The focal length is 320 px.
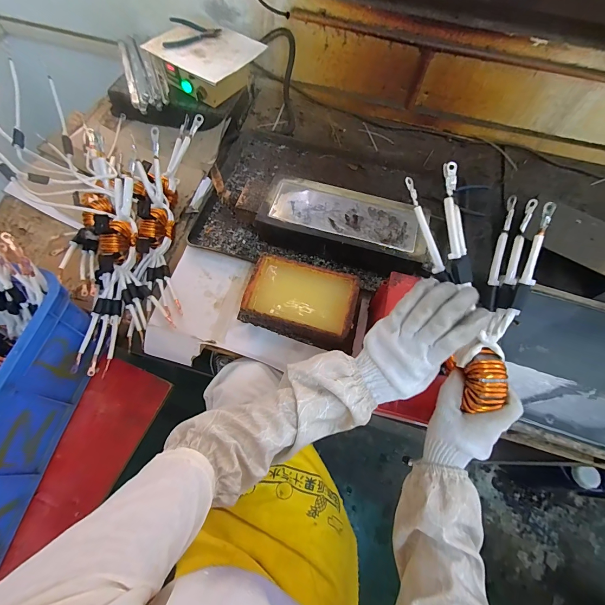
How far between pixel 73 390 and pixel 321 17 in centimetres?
102.8

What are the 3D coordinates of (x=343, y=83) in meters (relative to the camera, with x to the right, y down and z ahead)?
(0.119, -0.631, 0.917)

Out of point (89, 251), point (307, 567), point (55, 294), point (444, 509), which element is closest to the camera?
point (444, 509)

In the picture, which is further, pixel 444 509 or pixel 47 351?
pixel 47 351

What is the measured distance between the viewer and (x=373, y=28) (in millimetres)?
774

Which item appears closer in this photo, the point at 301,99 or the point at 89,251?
the point at 89,251

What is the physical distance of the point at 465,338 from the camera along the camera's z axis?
1.104 ft

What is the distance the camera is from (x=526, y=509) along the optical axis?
1.185 metres

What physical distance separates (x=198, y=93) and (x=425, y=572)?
1.026 metres

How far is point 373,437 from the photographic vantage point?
4.059 ft

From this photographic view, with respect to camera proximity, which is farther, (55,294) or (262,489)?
(55,294)

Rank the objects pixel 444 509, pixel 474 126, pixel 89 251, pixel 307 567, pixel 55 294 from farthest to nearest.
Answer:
pixel 474 126, pixel 89 251, pixel 55 294, pixel 307 567, pixel 444 509

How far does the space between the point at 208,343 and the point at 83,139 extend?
2.178ft

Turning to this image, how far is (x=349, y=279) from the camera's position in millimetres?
606

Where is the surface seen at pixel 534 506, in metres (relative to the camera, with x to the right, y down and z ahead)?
(0.869, 0.764, 1.191)

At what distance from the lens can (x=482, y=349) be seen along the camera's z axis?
1.268 ft

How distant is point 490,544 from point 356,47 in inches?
65.20

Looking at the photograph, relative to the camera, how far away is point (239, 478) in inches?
13.61

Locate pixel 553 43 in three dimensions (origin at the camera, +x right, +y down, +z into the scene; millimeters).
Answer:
(570, -589, 722)

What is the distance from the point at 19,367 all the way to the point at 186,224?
42.2cm

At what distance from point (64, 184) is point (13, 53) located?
3.012ft

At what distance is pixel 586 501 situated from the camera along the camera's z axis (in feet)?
3.979

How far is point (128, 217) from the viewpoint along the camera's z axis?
0.642m
